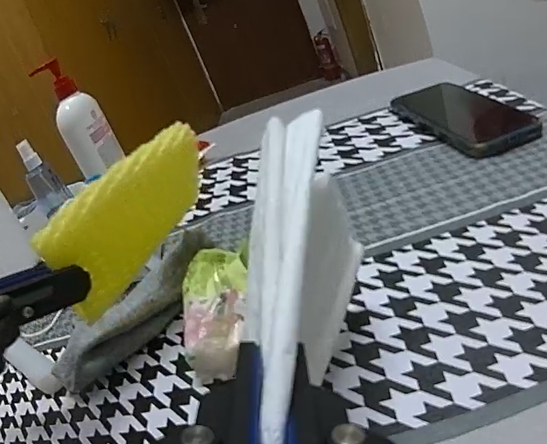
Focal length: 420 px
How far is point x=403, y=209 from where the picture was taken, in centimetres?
27.2 centimetres.
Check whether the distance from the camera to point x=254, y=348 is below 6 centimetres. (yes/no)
No.
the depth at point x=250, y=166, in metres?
0.434 metres.
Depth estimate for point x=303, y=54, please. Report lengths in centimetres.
374.5 centimetres.
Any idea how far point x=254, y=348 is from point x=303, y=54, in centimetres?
399.3 centimetres.
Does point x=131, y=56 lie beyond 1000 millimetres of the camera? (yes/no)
Yes.
